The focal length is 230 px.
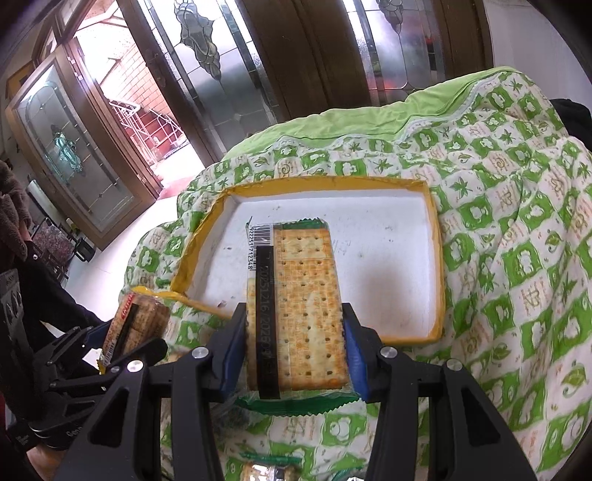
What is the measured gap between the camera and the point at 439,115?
307 mm

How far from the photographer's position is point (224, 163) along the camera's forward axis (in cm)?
41.4

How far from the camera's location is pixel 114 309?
1039mm

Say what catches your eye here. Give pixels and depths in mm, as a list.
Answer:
- tray [389,266]: 231 mm
- green-edged cracker pack [300,303]: 103 mm

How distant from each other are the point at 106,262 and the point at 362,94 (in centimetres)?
216.8

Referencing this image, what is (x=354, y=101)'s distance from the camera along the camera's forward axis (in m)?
0.816

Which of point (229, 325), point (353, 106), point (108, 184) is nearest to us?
point (229, 325)

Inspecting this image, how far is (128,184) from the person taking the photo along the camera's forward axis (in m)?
1.519

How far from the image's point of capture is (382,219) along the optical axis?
26.2cm

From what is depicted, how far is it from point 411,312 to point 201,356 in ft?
0.643

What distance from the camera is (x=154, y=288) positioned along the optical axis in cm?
32.9

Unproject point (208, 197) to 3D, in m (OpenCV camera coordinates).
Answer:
(-0.145, -0.087, 0.356)

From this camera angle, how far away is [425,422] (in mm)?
121

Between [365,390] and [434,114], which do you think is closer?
[365,390]

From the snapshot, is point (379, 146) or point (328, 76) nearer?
point (379, 146)

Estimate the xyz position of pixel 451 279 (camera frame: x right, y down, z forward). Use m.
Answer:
(0.168, 0.033, 0.200)

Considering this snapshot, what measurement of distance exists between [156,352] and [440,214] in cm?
32.6

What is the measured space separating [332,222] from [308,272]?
0.182 meters
